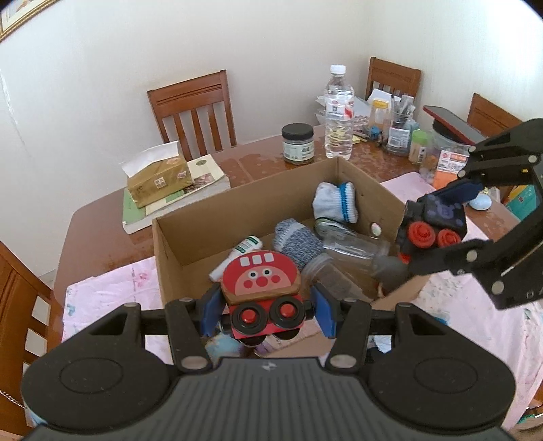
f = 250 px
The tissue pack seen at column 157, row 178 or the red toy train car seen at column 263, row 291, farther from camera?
The tissue pack.
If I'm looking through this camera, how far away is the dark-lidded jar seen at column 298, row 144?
51.8 centimetres.
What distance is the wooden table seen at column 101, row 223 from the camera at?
48.6 centimetres.
